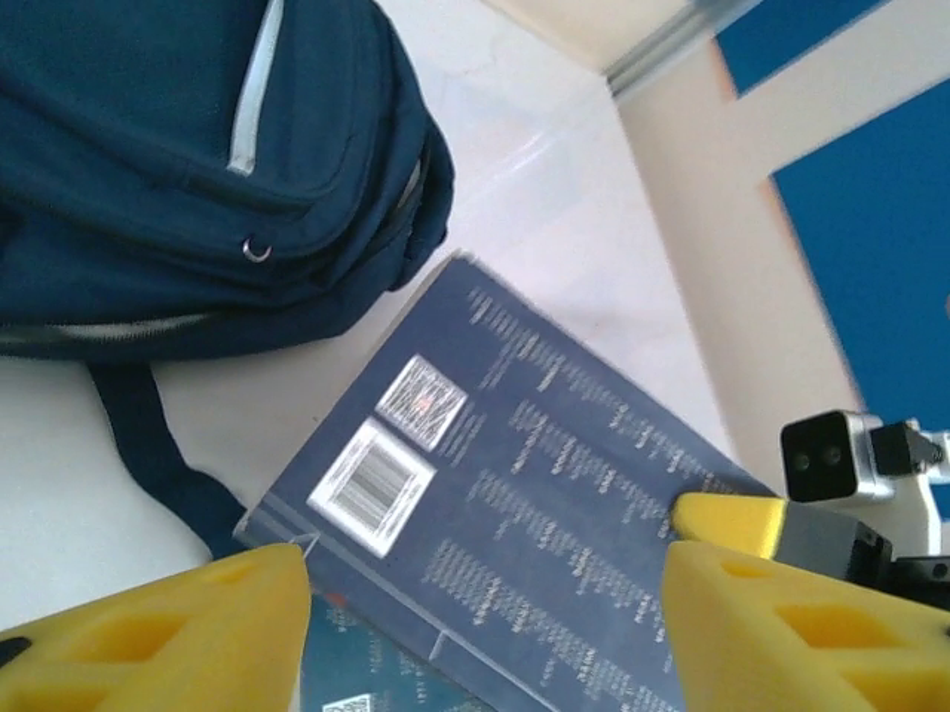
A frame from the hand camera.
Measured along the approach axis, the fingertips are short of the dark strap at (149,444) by 148 mm.
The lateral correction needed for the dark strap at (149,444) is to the left.
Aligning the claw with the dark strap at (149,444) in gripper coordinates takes 150 mm to the left and 77 mm down.
